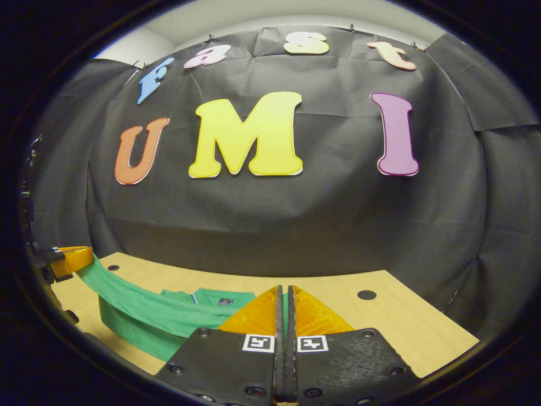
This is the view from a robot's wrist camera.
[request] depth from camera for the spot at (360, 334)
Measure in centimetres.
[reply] 5.3 centimetres.
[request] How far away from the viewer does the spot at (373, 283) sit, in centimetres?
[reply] 43.6 centimetres.
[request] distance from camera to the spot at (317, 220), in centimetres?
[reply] 46.9 centimetres.
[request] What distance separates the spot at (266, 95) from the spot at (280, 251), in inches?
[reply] 21.8 inches.
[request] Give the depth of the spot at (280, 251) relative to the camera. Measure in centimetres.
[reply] 50.6 centimetres.
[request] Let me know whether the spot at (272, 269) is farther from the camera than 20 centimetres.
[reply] Yes.
